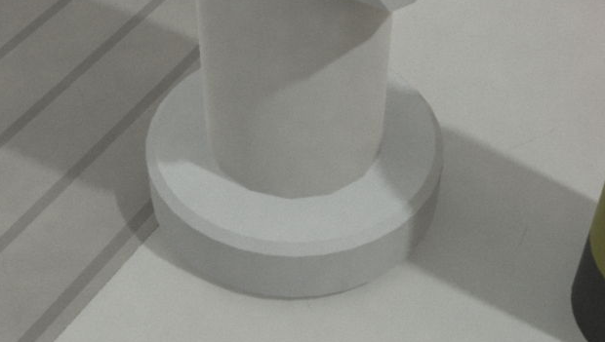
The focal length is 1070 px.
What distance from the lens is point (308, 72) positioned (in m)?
0.392

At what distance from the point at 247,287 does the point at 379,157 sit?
0.079 m

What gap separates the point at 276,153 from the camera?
42.3cm

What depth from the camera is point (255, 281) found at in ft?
1.445

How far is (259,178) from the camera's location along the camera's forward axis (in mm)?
437

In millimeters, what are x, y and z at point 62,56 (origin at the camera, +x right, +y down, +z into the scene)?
(-123, -59, 554)

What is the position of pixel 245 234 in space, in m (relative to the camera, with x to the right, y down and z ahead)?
(-0.023, 0.025, 0.428)

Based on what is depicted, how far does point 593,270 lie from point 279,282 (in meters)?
0.126

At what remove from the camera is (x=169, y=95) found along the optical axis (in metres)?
0.485

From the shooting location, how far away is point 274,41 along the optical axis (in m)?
0.381

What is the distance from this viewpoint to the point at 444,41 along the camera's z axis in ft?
1.856

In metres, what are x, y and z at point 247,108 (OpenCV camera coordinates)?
(-0.021, -0.024, 0.410)

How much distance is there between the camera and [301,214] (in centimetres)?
43.5

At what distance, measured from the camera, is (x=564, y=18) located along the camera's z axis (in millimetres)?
580

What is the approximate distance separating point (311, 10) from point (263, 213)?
0.325 ft
